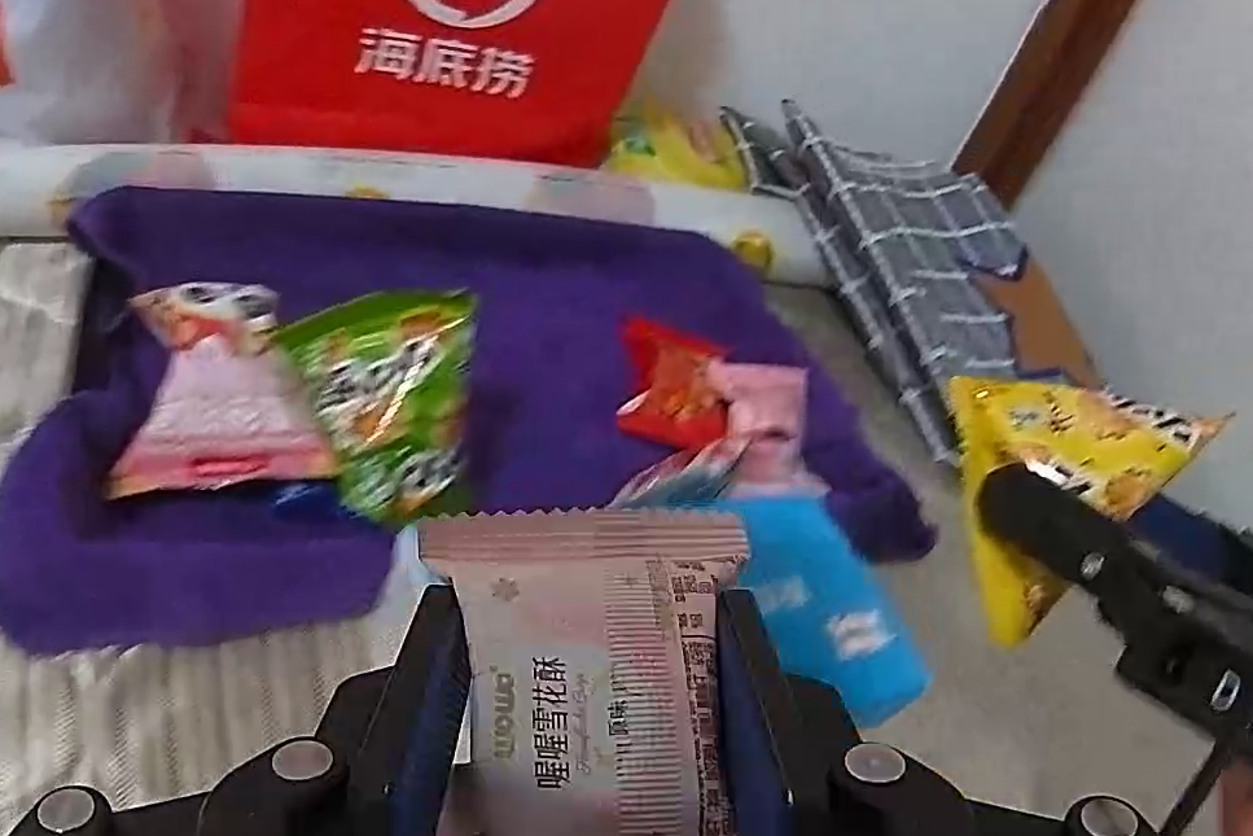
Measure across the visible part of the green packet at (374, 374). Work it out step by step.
Actual size ≈ 7.2 cm
Endpoints: (374, 293), (374, 520)
Size in the image = 520 − 293 = 227 px
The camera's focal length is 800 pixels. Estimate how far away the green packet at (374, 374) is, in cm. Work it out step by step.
Distance from the camera = focal length × actual size ÷ size in the image = 800 × 7.2 ÷ 227 = 25.4 cm
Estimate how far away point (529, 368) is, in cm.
36.7
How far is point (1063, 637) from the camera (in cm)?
36.3
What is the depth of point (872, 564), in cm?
35.5
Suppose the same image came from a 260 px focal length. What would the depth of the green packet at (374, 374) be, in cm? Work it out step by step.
Distance from the camera = focal length × actual size ÷ size in the image = 260 × 7.2 ÷ 227 = 8.2 cm
